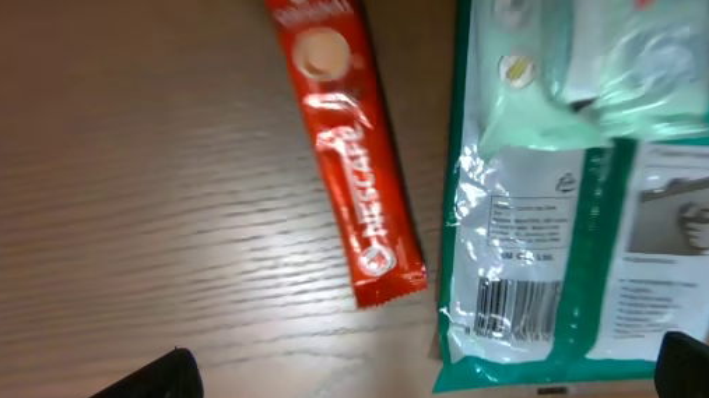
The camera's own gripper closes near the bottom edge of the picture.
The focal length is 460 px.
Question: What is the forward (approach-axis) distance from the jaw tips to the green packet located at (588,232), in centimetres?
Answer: 9.9

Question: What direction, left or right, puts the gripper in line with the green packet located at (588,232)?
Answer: right

